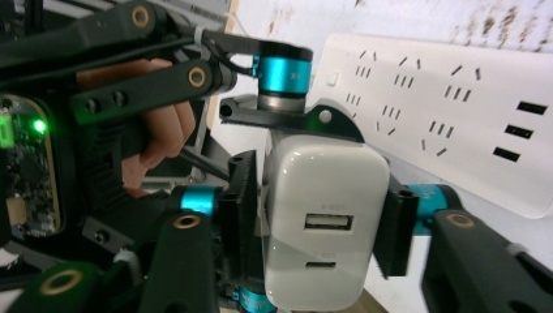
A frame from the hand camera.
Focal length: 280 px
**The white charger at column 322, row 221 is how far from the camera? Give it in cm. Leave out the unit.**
5.9

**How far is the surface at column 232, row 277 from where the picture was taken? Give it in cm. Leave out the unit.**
9.1

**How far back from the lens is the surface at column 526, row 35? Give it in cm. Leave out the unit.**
18.3

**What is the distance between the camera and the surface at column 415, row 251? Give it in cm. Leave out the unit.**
23.2

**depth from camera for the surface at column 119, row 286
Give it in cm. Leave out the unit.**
7.0

